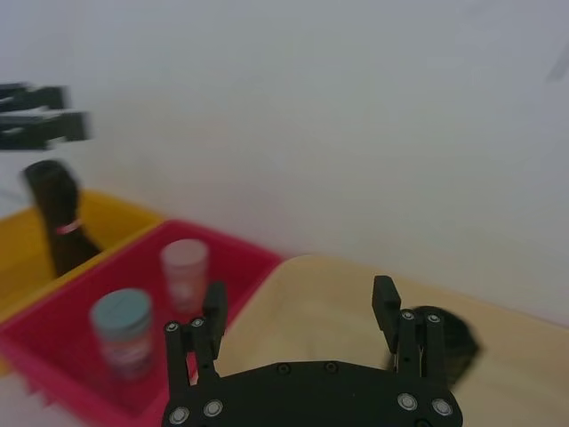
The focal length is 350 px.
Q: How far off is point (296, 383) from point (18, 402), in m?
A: The Euclidean distance from point (18, 402) to point (296, 383) measures 0.352m.
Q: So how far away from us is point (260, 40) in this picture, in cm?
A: The range from the camera to point (260, 40) is 34.0cm.
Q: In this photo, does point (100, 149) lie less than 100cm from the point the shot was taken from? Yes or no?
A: Yes
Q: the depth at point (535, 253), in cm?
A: Point (535, 253) has a depth from the camera of 32.3cm.
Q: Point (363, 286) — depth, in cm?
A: The camera is separated from point (363, 286) by 41.6cm.
